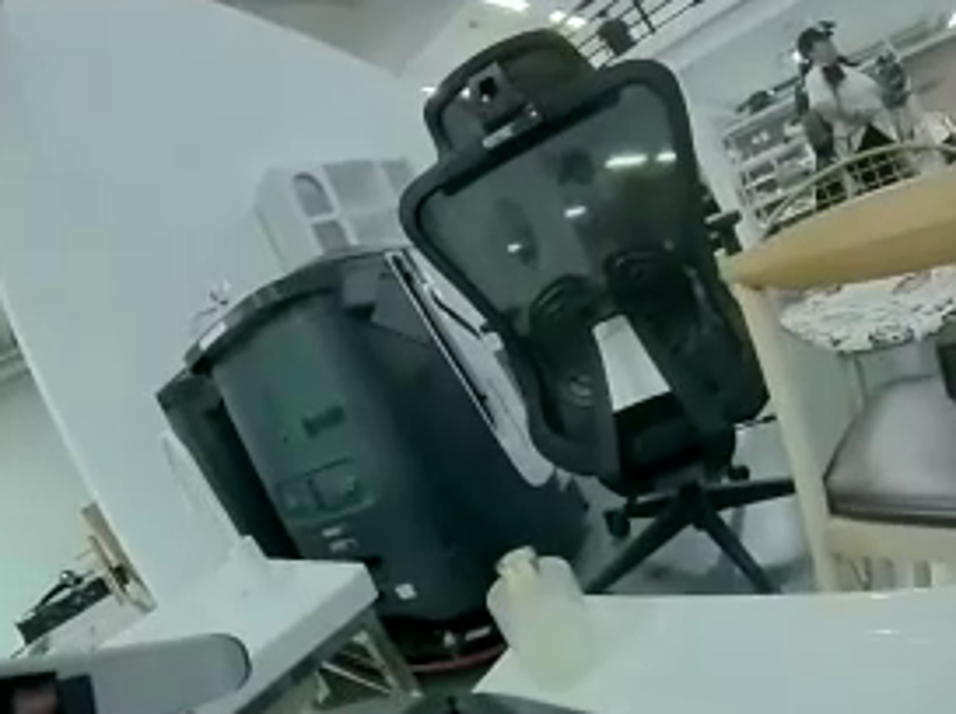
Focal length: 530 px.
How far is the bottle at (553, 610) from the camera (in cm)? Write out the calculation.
Real span ≈ 6.4 cm
Endpoints: (506, 635), (584, 595)
Apparent span = sqrt((584 - 506)^2 + (635 - 595)^2) = 88 px
Depth = focal length * real span / apparent span = 530 * 6.4 / 88 = 38.5 cm
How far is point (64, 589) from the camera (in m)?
1.974
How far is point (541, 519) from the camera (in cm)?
141.5
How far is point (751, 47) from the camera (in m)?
3.838
